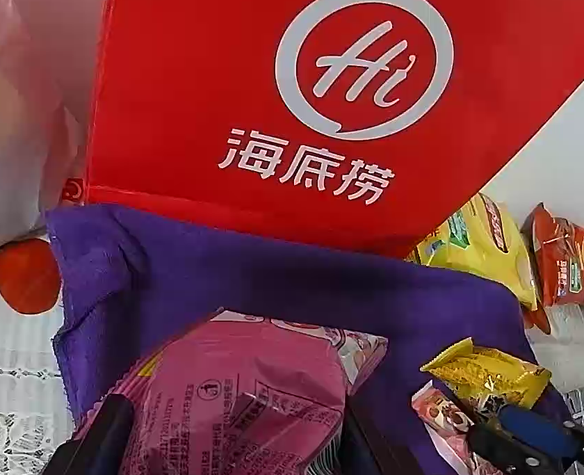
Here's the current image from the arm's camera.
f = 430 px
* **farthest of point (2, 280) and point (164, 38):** Point (2, 280).
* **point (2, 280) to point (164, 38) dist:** 6.3 inches.
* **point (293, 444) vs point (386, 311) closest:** Point (293, 444).
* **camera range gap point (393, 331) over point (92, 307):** 4.3 inches.
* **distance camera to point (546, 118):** 8.2 inches.
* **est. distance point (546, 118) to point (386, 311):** 6.6 inches.
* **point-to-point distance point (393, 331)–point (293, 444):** 8.4 inches.
